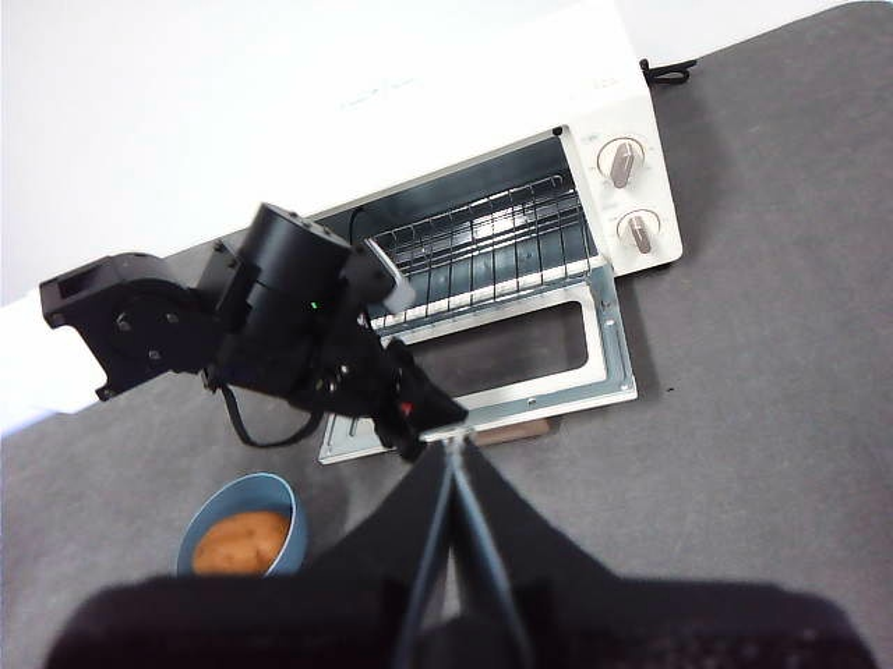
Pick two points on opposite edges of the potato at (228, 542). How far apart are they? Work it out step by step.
True size ≈ 7.6 cm
Endpoints: (198, 542), (283, 542)
Size in pixels = 283 - 198 = 85 px
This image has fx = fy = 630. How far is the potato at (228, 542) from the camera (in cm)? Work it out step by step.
Depth = focal length × true size / size in pixels = 630 × 7.6 / 85 = 56.3 cm
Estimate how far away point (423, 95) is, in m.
0.613
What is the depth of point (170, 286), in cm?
34.1
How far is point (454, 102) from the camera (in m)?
0.579
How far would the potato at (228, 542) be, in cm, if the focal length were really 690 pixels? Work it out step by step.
Depth = focal length × true size / size in pixels = 690 × 7.6 / 85 = 61.7 cm
